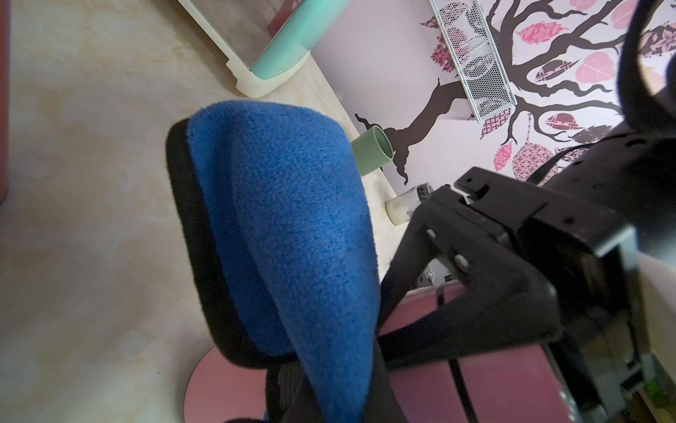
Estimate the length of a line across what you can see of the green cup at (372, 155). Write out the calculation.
Physical size ≈ 7.5 cm
Endpoints: (361, 134), (379, 167)
Apparent size = √((379 - 361)² + (167 - 134)²) = 38 px
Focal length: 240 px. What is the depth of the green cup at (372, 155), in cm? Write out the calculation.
Depth = focal length · physical size / apparent size = 240 · 7.5 / 38 = 47.4 cm
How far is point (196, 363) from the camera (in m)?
0.187
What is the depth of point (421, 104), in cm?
61.8
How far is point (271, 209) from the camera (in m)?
0.069
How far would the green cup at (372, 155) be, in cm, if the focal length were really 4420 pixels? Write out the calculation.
Depth = focal length · physical size / apparent size = 4420 · 7.5 / 38 = 872.4 cm
